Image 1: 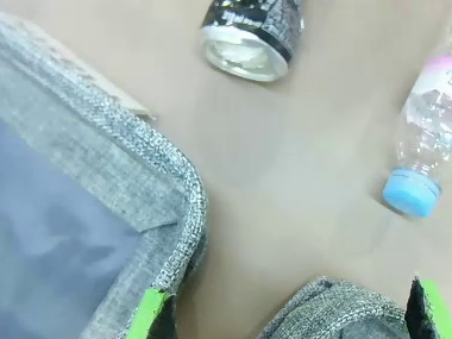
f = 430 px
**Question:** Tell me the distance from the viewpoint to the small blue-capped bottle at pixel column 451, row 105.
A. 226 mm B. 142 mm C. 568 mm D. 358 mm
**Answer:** A

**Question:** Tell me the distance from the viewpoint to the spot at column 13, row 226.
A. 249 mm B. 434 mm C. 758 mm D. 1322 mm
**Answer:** A

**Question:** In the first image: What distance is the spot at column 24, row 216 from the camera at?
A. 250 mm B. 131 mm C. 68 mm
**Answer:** A

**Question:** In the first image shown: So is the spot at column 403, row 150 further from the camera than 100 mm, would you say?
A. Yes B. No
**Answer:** A

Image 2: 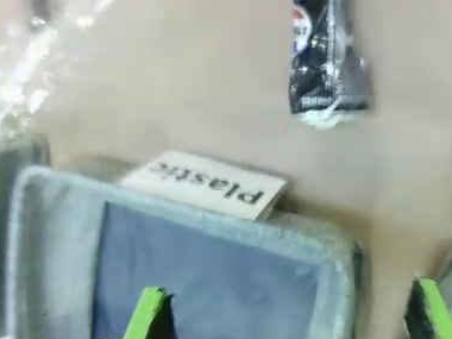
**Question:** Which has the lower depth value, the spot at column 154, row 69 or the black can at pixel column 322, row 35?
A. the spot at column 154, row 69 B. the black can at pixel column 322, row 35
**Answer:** B

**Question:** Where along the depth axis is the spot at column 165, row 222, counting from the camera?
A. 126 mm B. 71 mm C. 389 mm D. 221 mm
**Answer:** C

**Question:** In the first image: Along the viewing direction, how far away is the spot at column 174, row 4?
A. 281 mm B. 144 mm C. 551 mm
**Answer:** A

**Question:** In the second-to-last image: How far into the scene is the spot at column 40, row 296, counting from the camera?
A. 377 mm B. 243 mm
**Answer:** B

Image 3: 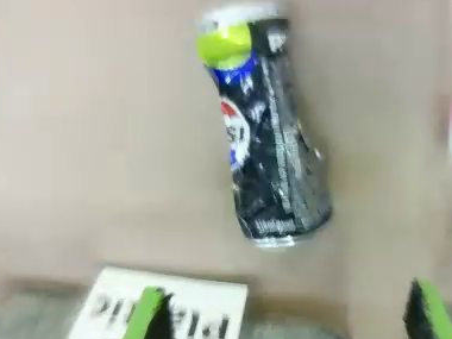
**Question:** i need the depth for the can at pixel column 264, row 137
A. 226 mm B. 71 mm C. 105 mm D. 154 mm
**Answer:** A

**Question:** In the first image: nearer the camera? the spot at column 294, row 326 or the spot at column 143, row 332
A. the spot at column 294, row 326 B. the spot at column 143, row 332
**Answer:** B

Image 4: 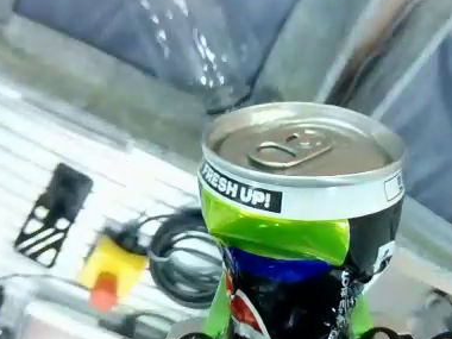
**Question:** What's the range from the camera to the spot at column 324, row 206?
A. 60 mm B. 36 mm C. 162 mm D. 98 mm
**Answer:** D

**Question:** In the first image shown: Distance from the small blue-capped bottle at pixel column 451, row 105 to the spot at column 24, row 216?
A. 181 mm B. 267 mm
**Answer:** B

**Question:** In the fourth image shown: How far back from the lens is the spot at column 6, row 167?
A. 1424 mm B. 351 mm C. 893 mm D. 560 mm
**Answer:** D

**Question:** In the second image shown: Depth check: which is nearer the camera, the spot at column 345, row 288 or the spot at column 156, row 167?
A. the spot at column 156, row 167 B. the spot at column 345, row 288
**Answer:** B

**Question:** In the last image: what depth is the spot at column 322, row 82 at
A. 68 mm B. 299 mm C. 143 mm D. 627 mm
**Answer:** B

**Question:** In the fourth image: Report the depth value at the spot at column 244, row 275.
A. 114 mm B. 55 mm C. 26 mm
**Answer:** A

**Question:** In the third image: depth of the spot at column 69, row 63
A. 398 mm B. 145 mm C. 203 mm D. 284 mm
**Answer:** D

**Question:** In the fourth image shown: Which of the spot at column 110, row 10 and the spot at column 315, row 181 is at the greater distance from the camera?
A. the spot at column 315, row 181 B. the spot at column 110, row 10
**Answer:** B

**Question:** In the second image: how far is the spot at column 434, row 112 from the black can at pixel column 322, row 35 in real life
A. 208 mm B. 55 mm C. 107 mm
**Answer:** C

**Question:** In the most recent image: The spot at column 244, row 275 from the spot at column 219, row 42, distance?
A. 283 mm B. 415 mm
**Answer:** A

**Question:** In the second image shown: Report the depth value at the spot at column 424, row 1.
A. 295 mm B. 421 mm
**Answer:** A

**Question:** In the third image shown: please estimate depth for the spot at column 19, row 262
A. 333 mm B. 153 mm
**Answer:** A

